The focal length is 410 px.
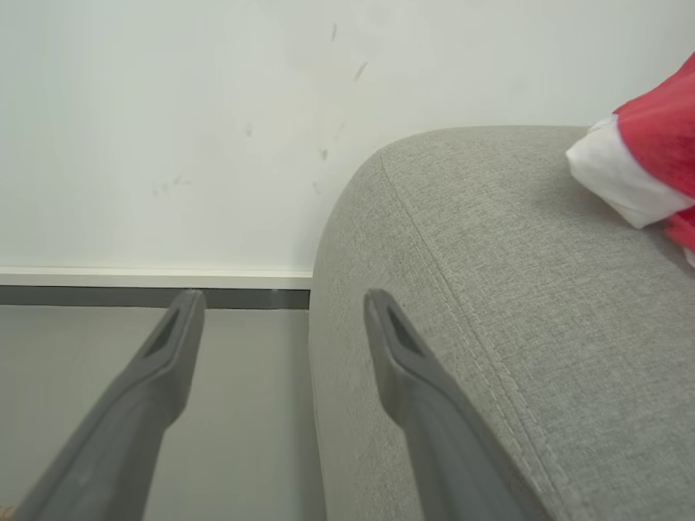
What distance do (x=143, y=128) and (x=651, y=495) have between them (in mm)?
498

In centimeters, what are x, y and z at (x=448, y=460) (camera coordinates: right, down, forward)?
(1.6, 3.2, 6.4)

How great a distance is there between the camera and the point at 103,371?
0.466 meters

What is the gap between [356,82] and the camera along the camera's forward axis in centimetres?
44.2

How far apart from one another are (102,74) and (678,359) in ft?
1.648

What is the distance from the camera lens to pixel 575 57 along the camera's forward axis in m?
0.460

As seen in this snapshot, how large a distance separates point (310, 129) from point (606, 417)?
40.8 cm

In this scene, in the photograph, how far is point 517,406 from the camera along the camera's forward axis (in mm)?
142

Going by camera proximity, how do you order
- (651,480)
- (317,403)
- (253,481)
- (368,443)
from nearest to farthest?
(651,480)
(368,443)
(317,403)
(253,481)

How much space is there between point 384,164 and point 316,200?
21.9 centimetres

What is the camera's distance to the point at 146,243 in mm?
510

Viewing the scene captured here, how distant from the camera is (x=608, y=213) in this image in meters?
0.206

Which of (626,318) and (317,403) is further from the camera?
(317,403)

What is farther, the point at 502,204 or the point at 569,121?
the point at 569,121

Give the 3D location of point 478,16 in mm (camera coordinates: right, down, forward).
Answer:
(129, -243, 425)

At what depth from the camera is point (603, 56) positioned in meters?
0.463

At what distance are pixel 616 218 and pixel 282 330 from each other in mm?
446

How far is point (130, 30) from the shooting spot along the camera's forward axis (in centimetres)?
38.1

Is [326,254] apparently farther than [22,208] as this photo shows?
No

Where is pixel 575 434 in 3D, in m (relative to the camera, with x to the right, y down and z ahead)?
(0.072, 0.055, 0.128)

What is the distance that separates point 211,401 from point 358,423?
319mm

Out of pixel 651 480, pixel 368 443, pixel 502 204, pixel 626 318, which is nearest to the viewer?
pixel 651 480

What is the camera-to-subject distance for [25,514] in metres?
0.048
